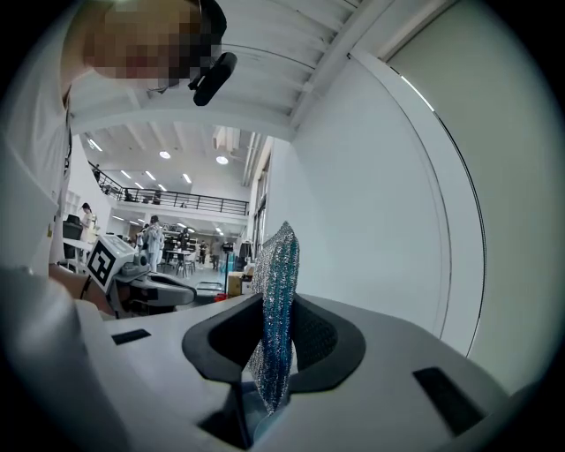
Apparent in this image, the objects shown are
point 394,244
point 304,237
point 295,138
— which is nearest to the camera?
point 394,244

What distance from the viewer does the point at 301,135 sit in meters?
1.286

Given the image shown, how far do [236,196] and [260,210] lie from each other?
1724 millimetres

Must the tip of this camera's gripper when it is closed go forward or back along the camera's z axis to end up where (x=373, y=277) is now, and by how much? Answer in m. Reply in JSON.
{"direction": "forward", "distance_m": 0.356}

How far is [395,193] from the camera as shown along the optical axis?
1.350 feet

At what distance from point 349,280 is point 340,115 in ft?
3.365

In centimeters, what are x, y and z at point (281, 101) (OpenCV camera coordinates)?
(-1.4, -140.5, 120.2)

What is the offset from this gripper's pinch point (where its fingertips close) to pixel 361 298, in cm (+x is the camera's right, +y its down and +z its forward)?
(35.2, 26.6, 38.6)

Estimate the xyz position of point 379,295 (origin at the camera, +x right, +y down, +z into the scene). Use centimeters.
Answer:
(37.7, 27.2, 42.2)

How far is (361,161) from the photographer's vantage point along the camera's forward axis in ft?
1.886

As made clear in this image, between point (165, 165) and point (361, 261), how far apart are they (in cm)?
655.8

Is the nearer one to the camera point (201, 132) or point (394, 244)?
point (394, 244)

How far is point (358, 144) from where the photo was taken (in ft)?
1.918

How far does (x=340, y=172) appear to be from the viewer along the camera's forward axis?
72.1 centimetres

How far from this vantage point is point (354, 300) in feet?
1.725

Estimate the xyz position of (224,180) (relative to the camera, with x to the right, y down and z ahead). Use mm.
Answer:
(-2412, -1891, 5198)

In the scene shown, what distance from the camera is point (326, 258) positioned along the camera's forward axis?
2.520ft

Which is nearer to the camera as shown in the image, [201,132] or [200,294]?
[200,294]

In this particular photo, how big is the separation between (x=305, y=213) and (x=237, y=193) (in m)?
5.003

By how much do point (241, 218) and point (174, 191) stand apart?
311.7 centimetres

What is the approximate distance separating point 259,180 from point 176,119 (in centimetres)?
432.0

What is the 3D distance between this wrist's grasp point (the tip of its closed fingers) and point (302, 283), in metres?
0.974

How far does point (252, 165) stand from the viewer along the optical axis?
15.682 ft

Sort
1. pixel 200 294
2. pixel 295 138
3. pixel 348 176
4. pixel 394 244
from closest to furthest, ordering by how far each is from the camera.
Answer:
pixel 394 244, pixel 348 176, pixel 295 138, pixel 200 294

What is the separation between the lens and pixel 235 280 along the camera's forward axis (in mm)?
2259

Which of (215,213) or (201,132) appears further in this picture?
(215,213)

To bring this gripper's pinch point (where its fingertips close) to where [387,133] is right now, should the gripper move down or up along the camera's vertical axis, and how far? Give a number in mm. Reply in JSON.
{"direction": "up", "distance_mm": 455}
